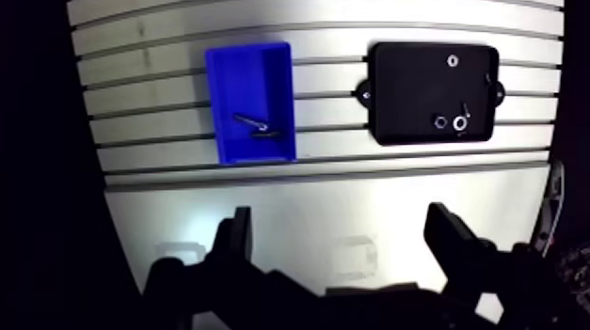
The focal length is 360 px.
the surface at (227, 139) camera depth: 0.501 m
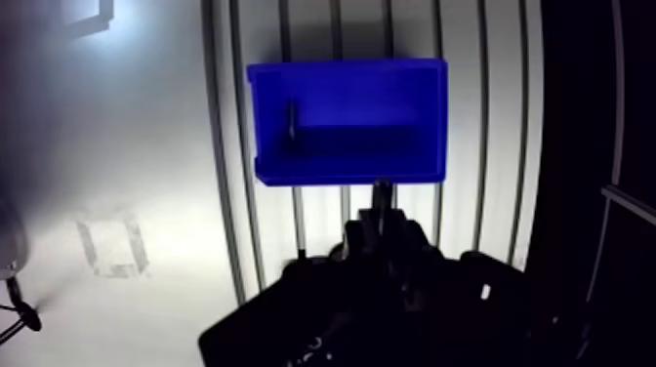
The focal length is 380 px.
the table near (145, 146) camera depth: 0.371 m
